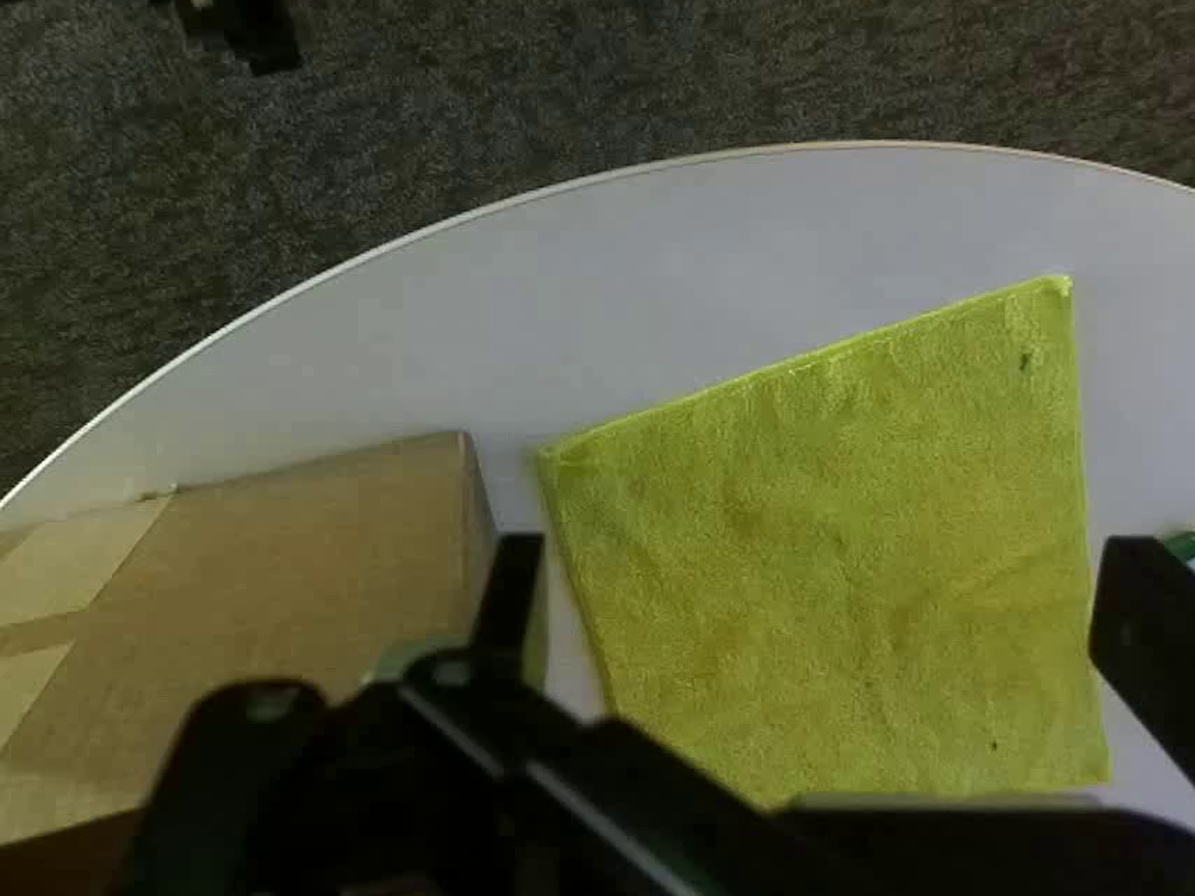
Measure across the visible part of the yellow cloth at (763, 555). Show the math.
Actual size ≈ 31.6 cm
Edges: (567, 571), (1083, 530)
Apparent size = √((1083 − 567)² + (571 − 530)²) = 518 px
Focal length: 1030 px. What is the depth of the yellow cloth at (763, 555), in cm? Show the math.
Depth = focal length × actual size ÷ apparent size = 1030 × 31.6 ÷ 518 = 62.8 cm
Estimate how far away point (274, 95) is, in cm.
117.6
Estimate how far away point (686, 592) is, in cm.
60.8
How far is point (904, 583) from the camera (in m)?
0.626
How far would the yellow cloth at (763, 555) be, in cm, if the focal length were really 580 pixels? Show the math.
Depth = focal length × actual size ÷ apparent size = 580 × 31.6 ÷ 518 = 35.4 cm
